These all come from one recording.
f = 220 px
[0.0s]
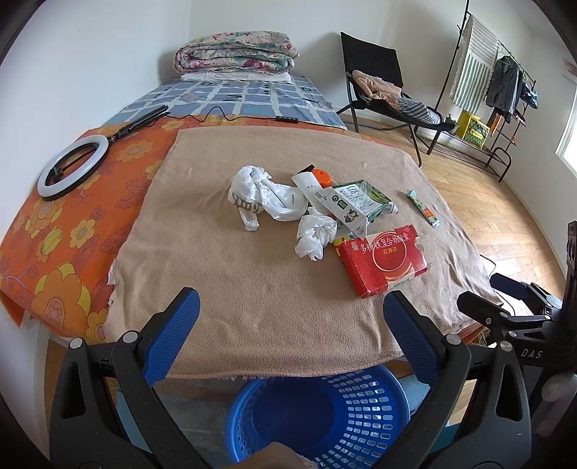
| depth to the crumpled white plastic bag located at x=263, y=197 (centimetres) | 30.3 |
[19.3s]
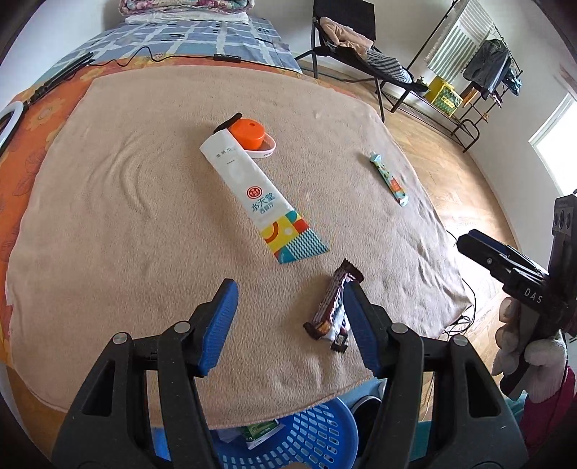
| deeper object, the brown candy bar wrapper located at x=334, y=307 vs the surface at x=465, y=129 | surface at x=465, y=129 |
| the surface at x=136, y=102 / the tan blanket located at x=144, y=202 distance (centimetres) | 19.6 |
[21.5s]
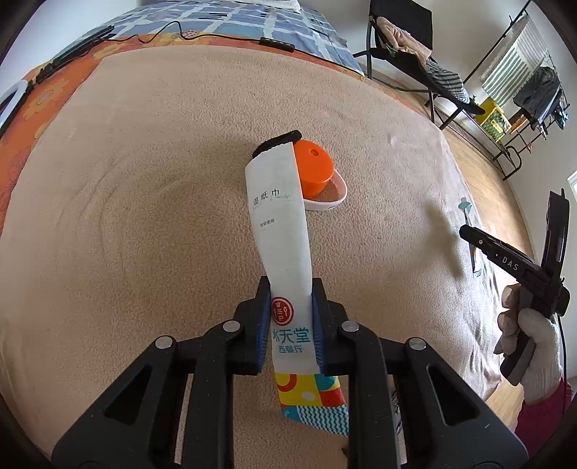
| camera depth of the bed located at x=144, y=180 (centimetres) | 13.7 |
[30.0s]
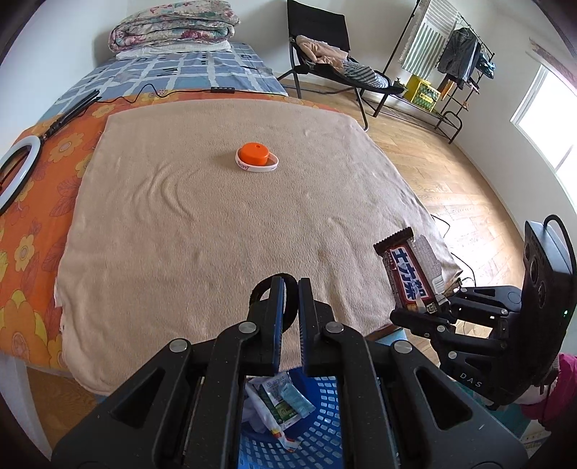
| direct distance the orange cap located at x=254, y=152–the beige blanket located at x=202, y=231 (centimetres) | 15.5 |
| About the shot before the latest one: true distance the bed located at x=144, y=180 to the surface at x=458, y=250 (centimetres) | 34.6 |
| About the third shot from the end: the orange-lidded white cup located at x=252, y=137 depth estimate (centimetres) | 24.8 |
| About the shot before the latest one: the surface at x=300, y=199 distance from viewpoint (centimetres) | 11.9 |
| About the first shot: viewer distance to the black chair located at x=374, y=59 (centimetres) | 126.8 |
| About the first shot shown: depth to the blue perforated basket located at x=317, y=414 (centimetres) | 35.7 |
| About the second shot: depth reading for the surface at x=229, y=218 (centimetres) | 21.2 |
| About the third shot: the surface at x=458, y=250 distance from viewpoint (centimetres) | 22.8 |
